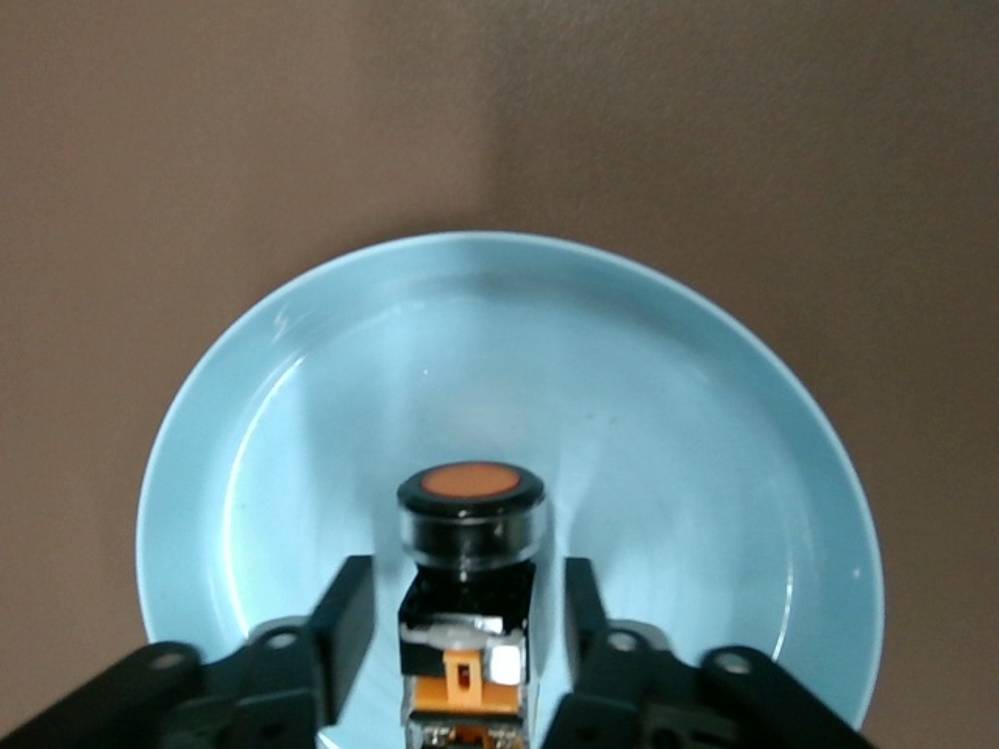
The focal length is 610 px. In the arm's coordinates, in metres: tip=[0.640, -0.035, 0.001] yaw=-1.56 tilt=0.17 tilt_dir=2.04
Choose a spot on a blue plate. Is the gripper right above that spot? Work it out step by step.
Blue plate: at (553, 358)
Where the gripper would land: (466, 609)
Gap right in the image ≈ 0.025 m
Gap up in the image ≈ 0.070 m
Image right, in the arm's axes = (cos(yaw), sin(yaw)) = (cos(-1.56), sin(-1.56)) = (0.011, -1.000)
Image up, in the arm's axes = (-sin(yaw), cos(yaw)) = (1.000, 0.011)
Move = gap right × image right + gap up × image up = 0.025 × (0.011, -1.000) + 0.070 × (1.000, 0.011) = (0.070, -0.024) m
New position = tip + move = (0.640, -0.035) + (0.070, -0.024) = (0.710, -0.059) m
Length of the move = √(0.070² + (-0.024)²) = 0.074 m
Lined up (within 0.02 m)? 0.074 ≥ 0.02, so no
